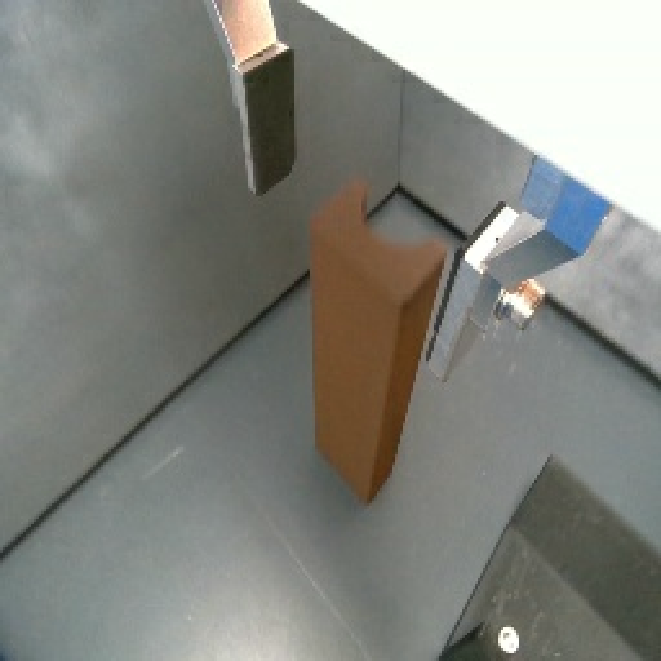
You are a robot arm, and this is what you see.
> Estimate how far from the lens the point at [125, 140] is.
about 26.8 centimetres
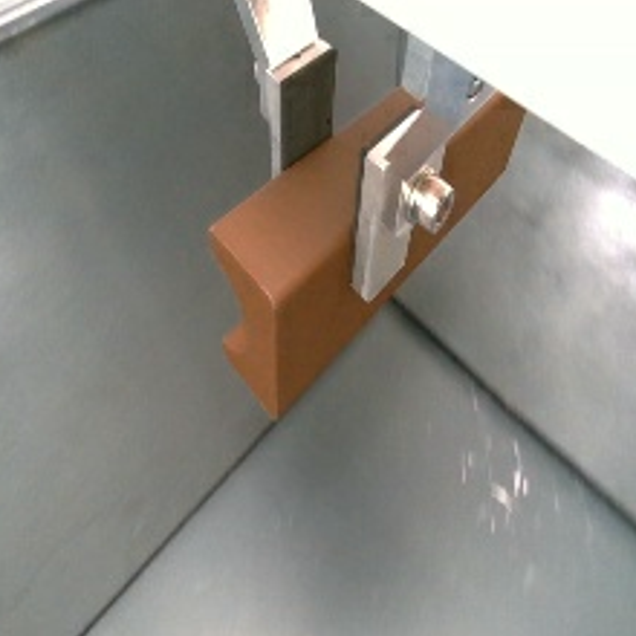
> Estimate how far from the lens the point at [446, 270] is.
about 33.0 centimetres
